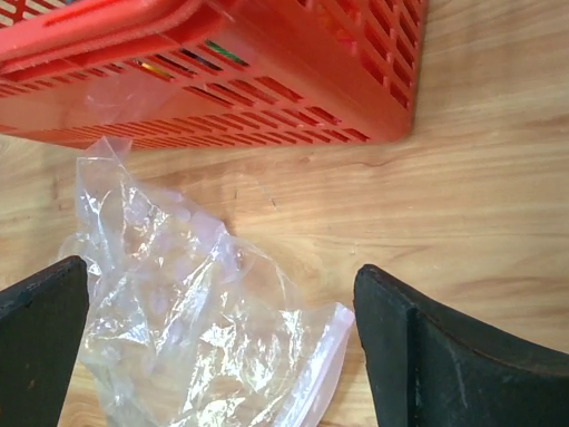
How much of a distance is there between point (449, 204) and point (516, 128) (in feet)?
0.193

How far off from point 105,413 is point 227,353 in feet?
0.561

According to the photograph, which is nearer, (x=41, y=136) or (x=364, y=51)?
(x=364, y=51)

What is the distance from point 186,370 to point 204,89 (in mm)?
271

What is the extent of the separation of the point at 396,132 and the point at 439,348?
24.0cm

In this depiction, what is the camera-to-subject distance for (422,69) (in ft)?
1.112

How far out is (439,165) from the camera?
321mm

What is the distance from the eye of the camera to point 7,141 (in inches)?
26.69

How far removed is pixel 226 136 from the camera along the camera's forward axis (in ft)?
1.168

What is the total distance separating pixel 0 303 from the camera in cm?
9.7

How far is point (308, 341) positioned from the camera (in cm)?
34.0

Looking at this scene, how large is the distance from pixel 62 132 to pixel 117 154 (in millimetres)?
50

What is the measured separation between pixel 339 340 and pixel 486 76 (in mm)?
192

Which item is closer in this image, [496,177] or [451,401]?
[451,401]

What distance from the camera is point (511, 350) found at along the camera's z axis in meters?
0.081

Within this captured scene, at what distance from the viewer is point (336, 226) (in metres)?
0.355

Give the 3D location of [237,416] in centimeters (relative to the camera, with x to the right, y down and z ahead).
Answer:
(-3.7, 15.8, 37.1)

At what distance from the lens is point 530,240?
286 millimetres

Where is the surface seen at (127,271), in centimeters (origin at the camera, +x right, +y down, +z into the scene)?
(-16.0, 5.9, 47.2)

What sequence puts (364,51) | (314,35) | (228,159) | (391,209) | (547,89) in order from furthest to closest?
1. (228,159)
2. (391,209)
3. (547,89)
4. (364,51)
5. (314,35)

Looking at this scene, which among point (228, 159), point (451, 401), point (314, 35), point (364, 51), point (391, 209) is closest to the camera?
point (451, 401)

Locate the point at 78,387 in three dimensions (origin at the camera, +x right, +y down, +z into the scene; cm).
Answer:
(-22.1, 18.6, 49.2)
